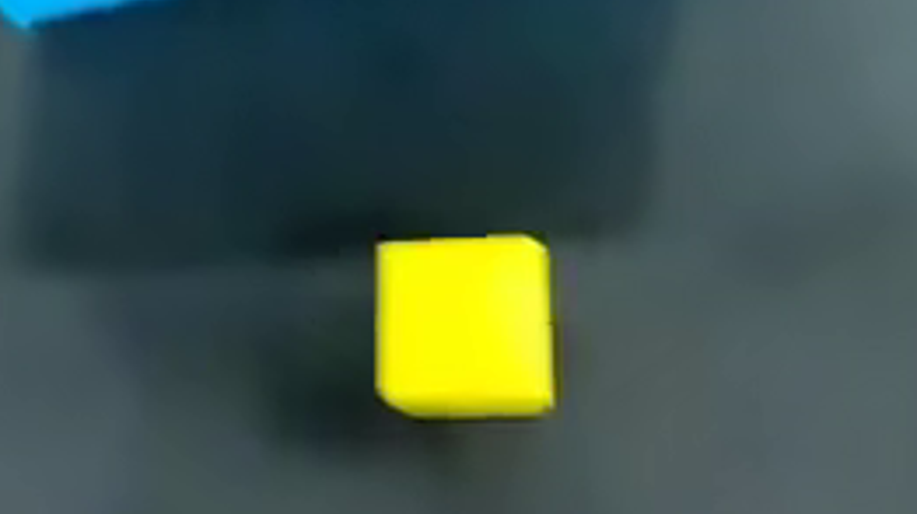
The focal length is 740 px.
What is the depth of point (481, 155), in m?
0.178
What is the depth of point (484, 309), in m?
0.136
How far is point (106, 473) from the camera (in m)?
0.170
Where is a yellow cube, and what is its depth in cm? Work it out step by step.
Location: (467, 319)
Opposite edges: (376, 326), (554, 326)
Span in the image = 554 - 376 = 178 px
Real span ≈ 3.3 cm
Distance = focal length × real span / span in the image = 740 × 3.3 / 178 = 13.7 cm
